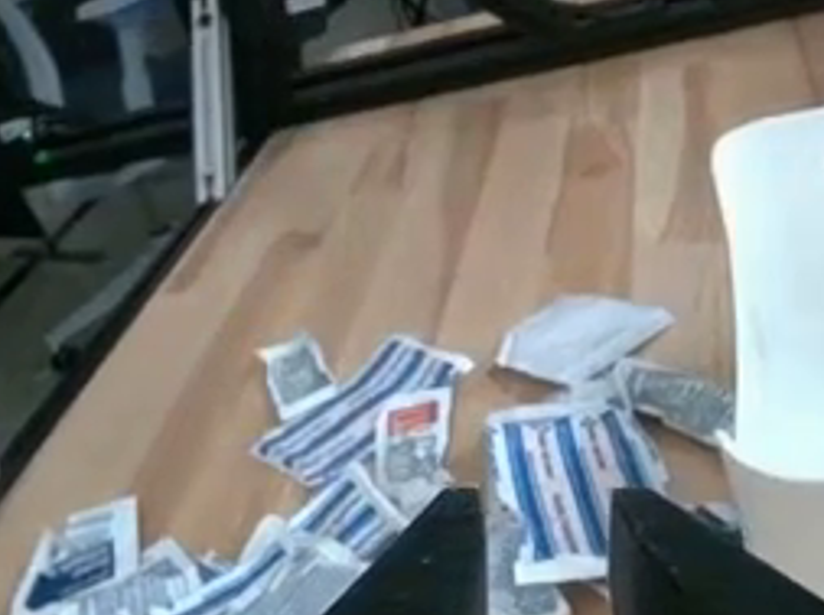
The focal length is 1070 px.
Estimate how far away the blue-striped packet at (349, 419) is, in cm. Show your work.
Physical size ≈ 8.5 cm
Opposite edges: (284, 470), (439, 351)
Apparent size = √((439 − 284)² + (470 − 351)²) = 195 px
Depth = focal length × physical size ÷ apparent size = 1070 × 8.5 ÷ 195 = 46.6 cm
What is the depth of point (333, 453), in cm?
42.3
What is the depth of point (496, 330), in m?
0.473
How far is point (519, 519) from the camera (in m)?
0.338
